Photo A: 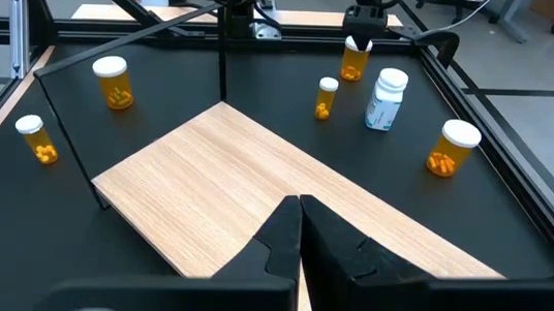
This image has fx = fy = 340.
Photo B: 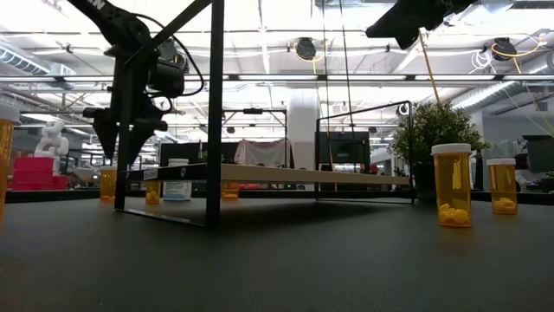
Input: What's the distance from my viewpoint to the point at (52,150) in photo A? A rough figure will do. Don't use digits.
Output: Seventeen inches.
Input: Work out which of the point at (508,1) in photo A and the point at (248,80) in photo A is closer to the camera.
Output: The point at (248,80) in photo A.
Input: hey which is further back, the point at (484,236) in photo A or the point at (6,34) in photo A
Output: The point at (6,34) in photo A.
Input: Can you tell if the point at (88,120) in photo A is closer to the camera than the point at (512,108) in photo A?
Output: Yes.
